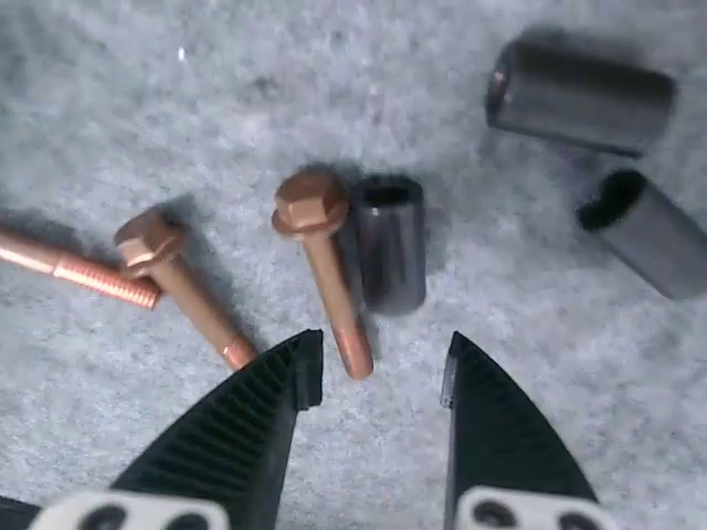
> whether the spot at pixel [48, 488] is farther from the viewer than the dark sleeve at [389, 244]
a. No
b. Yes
b
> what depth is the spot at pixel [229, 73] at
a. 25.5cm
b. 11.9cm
b
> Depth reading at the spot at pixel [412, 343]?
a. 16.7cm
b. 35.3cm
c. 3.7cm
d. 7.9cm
a
